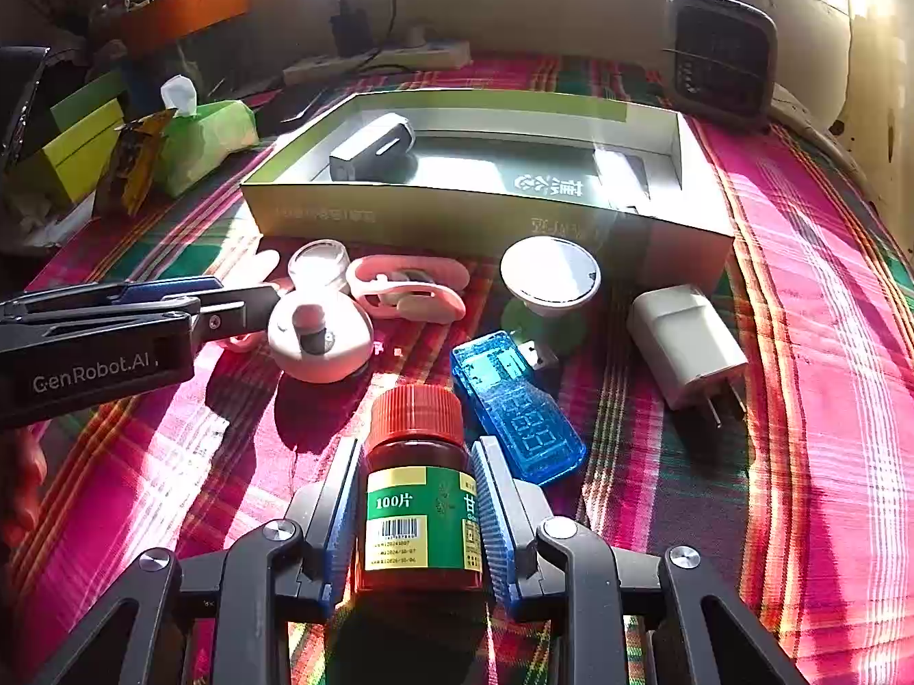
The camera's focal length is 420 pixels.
If a laser pointer's dot moved from the red cap @ (407, 411) to the white charger on a screen displaying this picture, would it travel right or left? -> right
If you edit the photo so the white charger and the red cap @ (407, 411) trade places, would the white charger then be on the right or left of the red cap @ (407, 411)? -> left
Treating the picture as a map oriented with north at the top, which is further south: the pink clip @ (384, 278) or the red cap @ (407, 411)? -> the red cap
Would the red cap @ (407, 411) need a longer hook than the pink clip to pull it in to the camera? -> no
